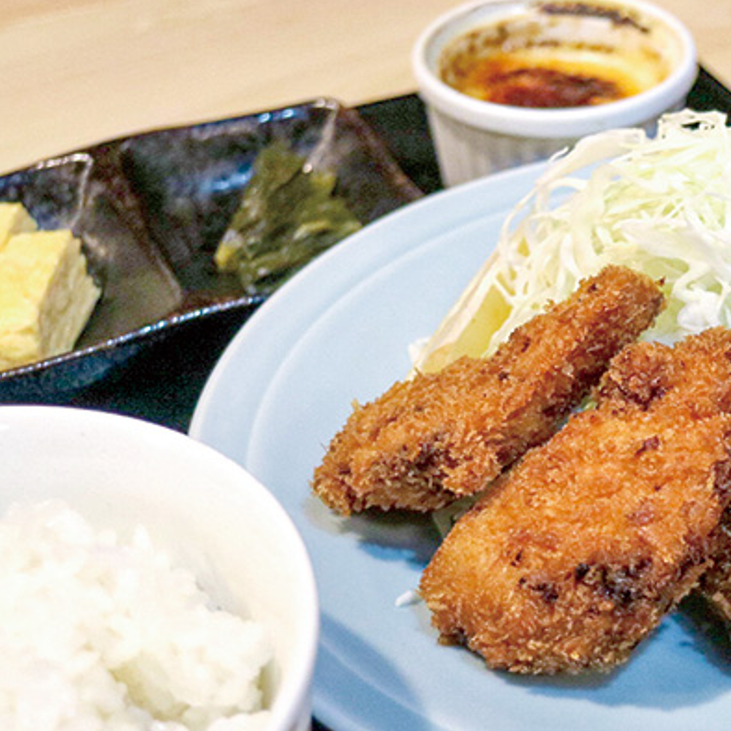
Q: What's the overall length of the orange sauce in cup @ (x=550, y=78) in mm?
A: Approx. 57mm
Q: Is the orange sauce in cup @ (x=550, y=78) farther from the camera than the shredded cabbage @ (x=726, y=240), or is it the other way around?
A: The orange sauce in cup
Q: Work out how far the orange sauce in cup @ (x=550, y=78) is from the shredded cabbage @ (x=726, y=240). Measure in mm.
A: Approx. 127mm
